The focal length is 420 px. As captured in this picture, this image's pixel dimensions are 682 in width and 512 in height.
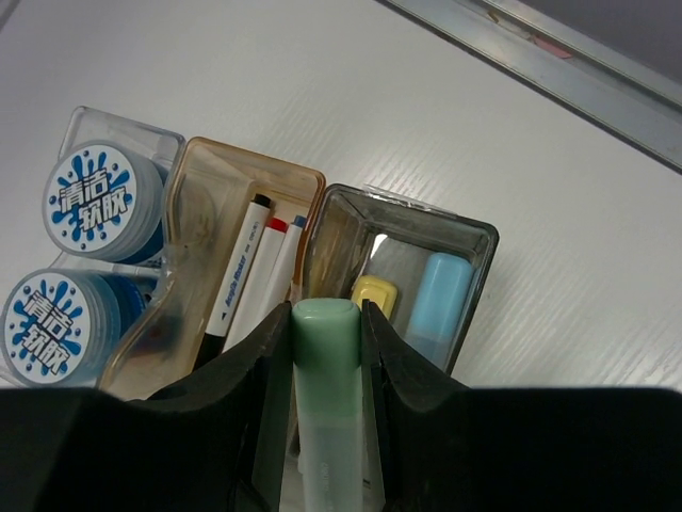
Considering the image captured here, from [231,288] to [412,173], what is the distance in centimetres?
13.1

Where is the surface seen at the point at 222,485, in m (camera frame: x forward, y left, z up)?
(0.063, 0.018, -0.034)

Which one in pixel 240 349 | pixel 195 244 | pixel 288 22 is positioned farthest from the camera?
pixel 288 22

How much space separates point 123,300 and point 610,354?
25.9cm

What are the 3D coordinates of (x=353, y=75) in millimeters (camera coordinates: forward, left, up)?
(269, -6, 118)

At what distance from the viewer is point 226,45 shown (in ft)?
0.97

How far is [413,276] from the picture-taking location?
243mm

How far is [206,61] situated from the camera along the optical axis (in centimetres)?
29.8

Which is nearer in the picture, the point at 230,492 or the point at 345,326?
the point at 230,492

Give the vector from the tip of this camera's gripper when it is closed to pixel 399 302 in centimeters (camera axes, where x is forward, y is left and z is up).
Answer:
(9.4, -3.7, -0.6)

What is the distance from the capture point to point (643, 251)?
0.22 metres

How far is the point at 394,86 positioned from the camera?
0.856 ft

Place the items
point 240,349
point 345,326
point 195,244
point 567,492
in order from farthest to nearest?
point 195,244
point 345,326
point 240,349
point 567,492

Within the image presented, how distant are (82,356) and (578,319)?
0.26m

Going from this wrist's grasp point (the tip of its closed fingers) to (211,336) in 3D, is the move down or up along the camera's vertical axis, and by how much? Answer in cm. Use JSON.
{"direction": "down", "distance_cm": 2.9}

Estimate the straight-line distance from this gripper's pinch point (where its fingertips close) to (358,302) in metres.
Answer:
0.09

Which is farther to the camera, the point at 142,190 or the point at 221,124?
the point at 221,124

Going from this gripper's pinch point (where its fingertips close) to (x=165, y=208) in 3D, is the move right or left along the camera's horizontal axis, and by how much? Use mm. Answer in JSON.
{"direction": "left", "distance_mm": 88}

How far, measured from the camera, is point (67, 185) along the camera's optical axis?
0.22 meters

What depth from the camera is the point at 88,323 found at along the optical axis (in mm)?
211

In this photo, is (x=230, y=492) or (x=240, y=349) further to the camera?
(x=240, y=349)

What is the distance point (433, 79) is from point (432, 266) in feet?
0.39

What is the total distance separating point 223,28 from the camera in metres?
0.30

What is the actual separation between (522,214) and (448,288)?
0.06 metres

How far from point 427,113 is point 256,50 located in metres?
0.13

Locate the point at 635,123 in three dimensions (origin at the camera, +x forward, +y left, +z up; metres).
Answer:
(0.229, -0.161, 0.075)

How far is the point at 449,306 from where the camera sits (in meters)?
0.21
